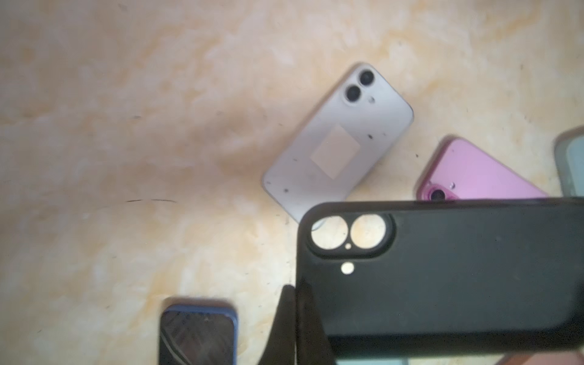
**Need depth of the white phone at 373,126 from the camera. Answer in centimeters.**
19.1 cm

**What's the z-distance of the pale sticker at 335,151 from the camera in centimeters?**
19.2 cm

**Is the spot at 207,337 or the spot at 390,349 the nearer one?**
the spot at 390,349

